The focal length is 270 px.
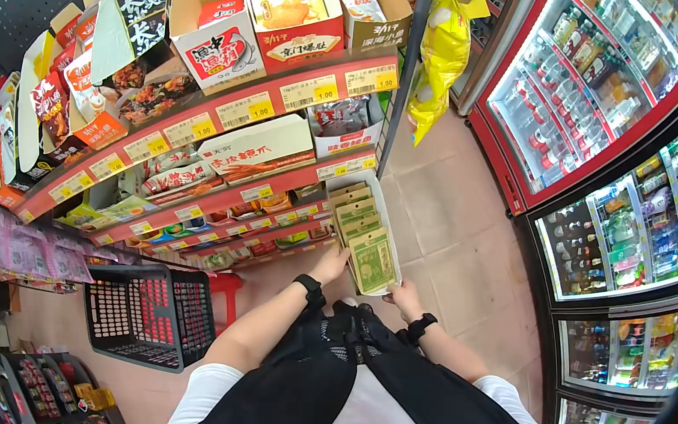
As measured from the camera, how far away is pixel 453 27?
16.5 centimetres

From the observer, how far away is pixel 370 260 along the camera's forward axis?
1.885ft

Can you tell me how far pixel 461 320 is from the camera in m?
1.27

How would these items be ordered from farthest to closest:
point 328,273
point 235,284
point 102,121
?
point 235,284
point 328,273
point 102,121

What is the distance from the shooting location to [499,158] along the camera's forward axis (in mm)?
1363

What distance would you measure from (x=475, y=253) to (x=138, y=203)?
1.55m

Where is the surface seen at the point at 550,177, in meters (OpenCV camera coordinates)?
(1.145, -0.153, 1.072)

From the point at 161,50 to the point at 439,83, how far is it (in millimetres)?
279

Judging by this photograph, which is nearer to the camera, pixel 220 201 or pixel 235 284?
pixel 220 201

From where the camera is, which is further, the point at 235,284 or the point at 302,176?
the point at 235,284

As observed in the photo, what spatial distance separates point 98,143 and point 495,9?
5.193 ft

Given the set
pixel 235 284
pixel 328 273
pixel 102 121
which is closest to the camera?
pixel 102 121

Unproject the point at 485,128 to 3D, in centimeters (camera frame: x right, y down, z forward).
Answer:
(92.9, -50.2, 141.7)

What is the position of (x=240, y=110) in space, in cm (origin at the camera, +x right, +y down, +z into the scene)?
(-10.5, -10.7, 25.2)

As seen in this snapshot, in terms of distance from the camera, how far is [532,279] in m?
1.26

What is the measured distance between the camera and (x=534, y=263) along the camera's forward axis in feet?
4.04

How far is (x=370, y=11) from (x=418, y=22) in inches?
3.21

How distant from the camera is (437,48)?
206 millimetres

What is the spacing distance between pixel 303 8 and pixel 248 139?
195mm

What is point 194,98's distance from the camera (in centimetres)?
22.8

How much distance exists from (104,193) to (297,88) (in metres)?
0.48

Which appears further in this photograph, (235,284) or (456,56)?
(235,284)

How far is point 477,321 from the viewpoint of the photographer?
1.26 m
